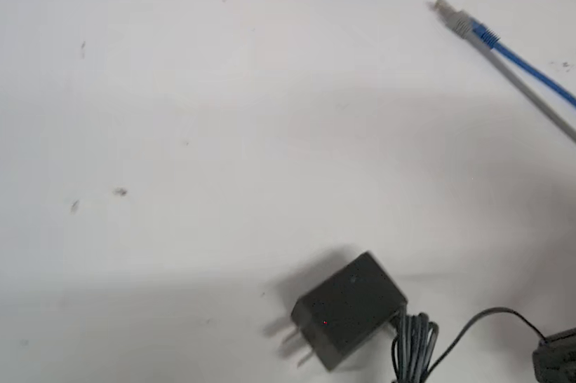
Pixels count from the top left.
Q1. Looking at the picture, what's the actual width of the black power adapter?
A1. 35 mm

Q2. Compute the real length of the black power adapter.
A2. 54 mm

Q3. How far away does the black power adapter sit from the point where this was shot?
A3. 236 mm

